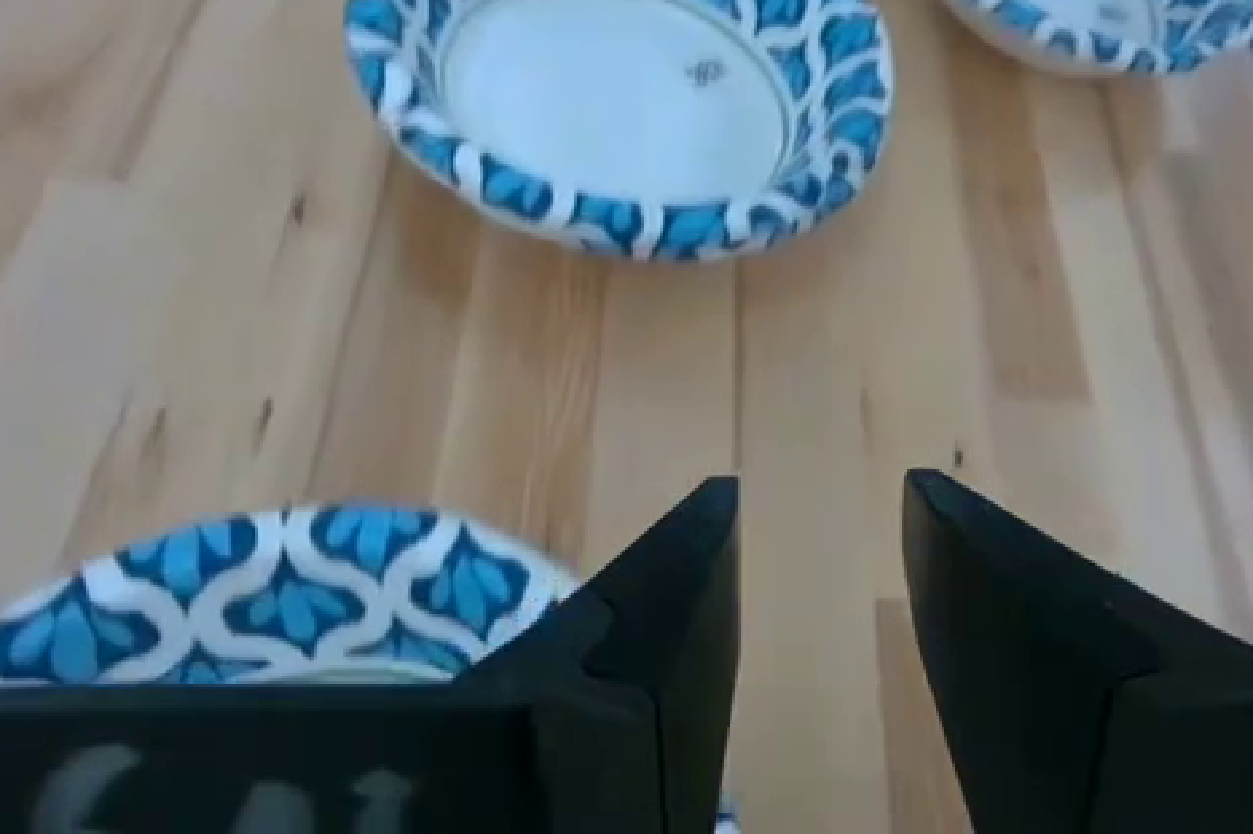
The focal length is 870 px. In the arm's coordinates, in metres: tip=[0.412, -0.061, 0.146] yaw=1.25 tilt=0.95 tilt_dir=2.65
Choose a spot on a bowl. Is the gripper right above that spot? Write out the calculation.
Bowl: pixel (618, 52)
Going straight down, the gripper lands at: (654, 730)
Offset right in the image ≈ -0.030 m
Offset up in the image ≈ 0.236 m
Image right, in the arm's axes = (cos(yaw), sin(yaw)) = (cos(1.25), sin(1.25)) = (0.315, 0.949)
Image up, in the arm's axes = (-sin(yaw), cos(yaw)) = (-0.949, 0.315)
Move = offset right × image right + offset up × image up = -0.030 × (0.315, 0.949) + 0.236 × (-0.949, 0.315) = (-0.233, 0.046) m
Target = tip + move = (0.412, -0.061) + (-0.233, 0.046) = (0.179, -0.015) m
Length of the move = √((-0.233)² + 0.046²) = 0.237 m
Lined up (within 0.02 m)? 0.237 ≥ 0.02, so no
